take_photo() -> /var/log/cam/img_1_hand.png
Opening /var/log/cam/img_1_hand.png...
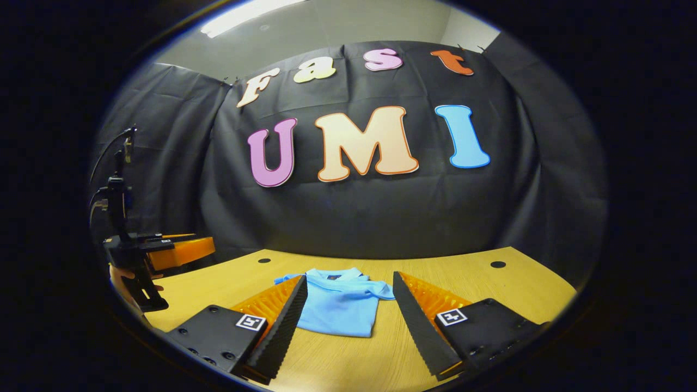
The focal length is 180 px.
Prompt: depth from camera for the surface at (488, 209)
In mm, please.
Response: Roughly 485mm

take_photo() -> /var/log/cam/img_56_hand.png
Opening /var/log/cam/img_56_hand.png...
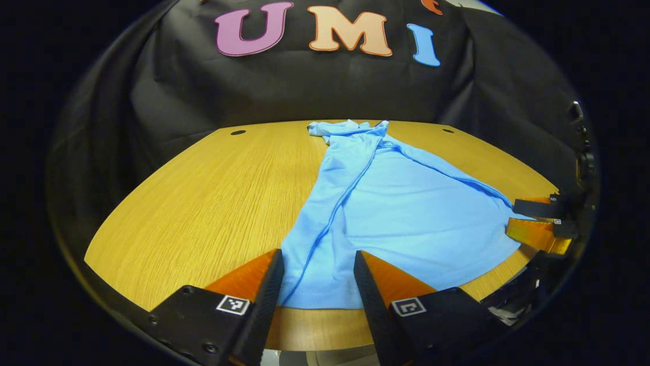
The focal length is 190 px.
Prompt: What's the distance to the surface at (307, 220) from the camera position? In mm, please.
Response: Roughly 192mm

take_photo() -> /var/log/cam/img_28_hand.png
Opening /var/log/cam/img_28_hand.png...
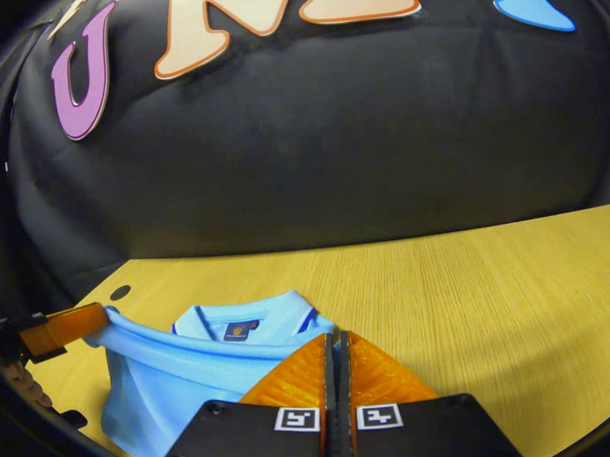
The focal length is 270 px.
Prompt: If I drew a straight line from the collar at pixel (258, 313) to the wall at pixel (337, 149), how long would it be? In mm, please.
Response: Roughly 234mm

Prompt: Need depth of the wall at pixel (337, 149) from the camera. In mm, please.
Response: Roughly 289mm

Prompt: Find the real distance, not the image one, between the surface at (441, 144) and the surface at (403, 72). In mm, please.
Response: Roughly 107mm

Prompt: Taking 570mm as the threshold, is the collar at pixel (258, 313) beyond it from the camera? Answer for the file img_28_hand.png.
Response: No

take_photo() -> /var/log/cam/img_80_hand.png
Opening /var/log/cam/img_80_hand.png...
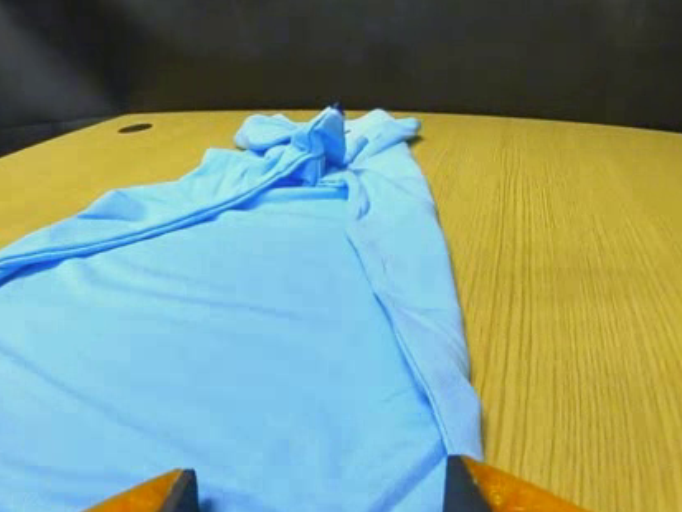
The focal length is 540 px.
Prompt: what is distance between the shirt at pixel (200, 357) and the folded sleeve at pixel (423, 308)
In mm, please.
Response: Roughly 101mm

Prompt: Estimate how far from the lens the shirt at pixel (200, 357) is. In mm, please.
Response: Roughly 213mm

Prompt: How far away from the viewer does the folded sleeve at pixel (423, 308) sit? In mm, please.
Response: Roughly 236mm

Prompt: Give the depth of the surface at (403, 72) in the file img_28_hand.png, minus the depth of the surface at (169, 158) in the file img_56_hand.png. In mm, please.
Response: -381mm

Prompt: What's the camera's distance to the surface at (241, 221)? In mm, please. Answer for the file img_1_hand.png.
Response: Roughly 708mm

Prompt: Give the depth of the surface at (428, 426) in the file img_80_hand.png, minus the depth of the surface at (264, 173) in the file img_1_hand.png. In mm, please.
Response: -494mm

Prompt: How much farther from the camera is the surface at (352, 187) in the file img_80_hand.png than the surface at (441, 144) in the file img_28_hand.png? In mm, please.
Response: 112mm

